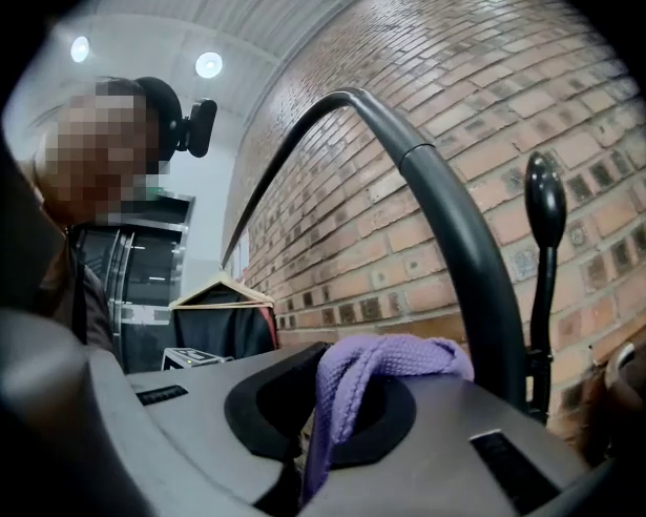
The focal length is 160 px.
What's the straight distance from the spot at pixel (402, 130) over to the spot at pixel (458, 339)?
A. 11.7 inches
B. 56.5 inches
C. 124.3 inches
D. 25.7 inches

A

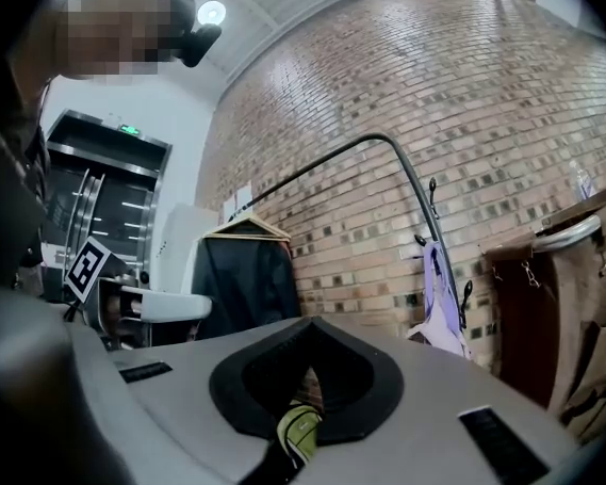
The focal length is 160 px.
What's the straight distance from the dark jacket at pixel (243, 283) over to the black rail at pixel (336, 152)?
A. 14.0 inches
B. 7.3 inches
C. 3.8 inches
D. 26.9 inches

D

